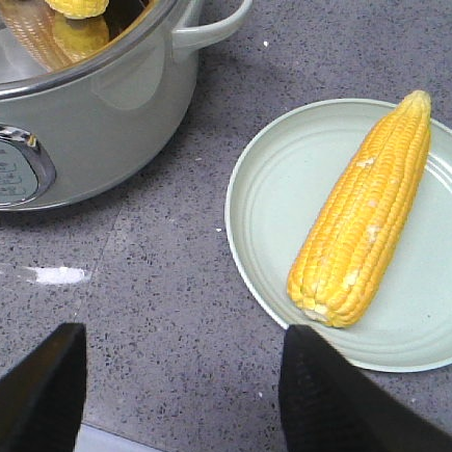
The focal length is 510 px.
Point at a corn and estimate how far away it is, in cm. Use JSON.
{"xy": [346, 254], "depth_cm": 31.2}
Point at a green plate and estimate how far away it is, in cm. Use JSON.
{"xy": [448, 295], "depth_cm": 34.6}
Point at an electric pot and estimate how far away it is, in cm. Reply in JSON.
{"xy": [2, 104], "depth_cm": 25.3}
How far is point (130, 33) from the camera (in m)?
0.271
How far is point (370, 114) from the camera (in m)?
0.392
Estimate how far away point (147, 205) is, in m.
0.378
